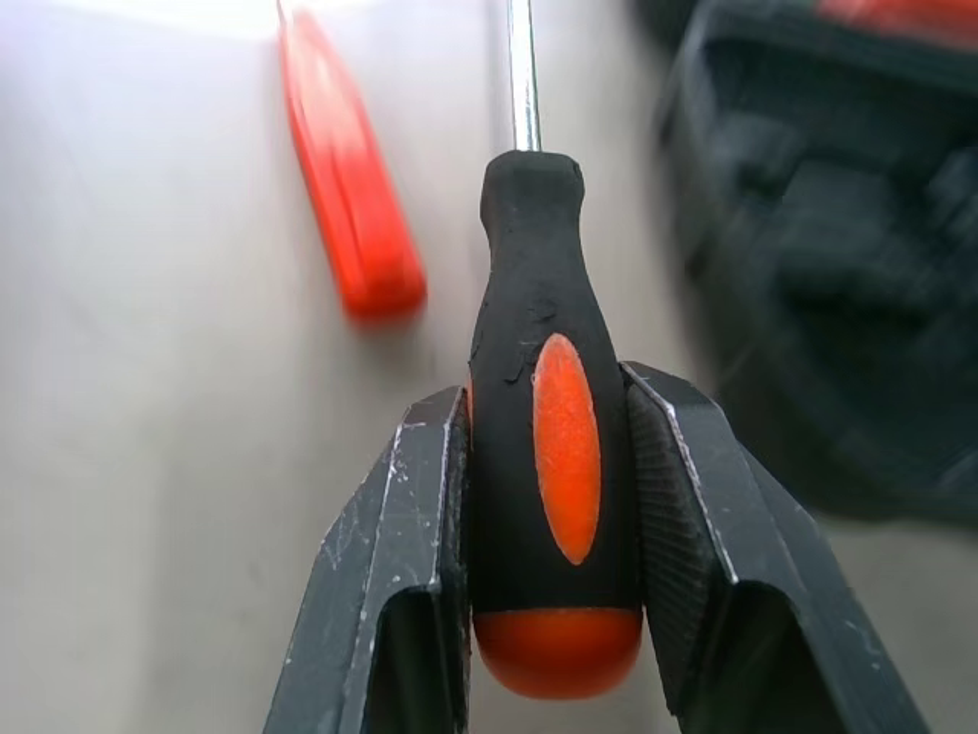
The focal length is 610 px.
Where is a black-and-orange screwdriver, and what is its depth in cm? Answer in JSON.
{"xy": [552, 457], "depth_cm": 7.6}
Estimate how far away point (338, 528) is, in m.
0.064
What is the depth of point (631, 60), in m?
0.187
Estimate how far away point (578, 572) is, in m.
0.071
